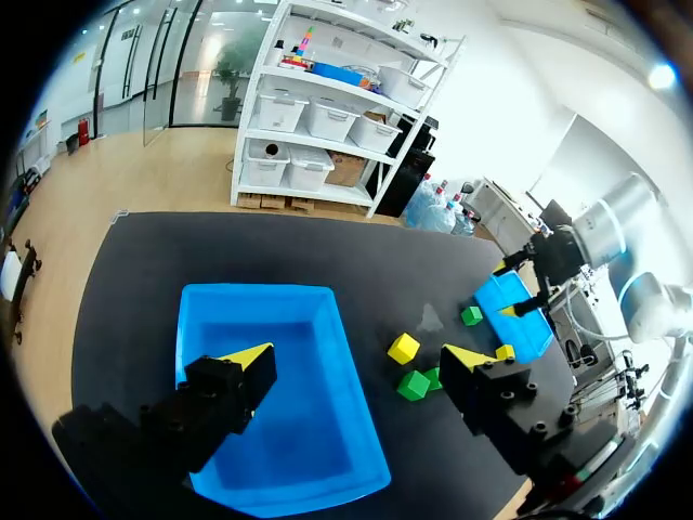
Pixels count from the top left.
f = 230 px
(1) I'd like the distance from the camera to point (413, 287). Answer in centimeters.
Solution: 43.0cm
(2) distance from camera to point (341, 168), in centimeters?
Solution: 161.8cm
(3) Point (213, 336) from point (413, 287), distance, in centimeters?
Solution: 35.0cm
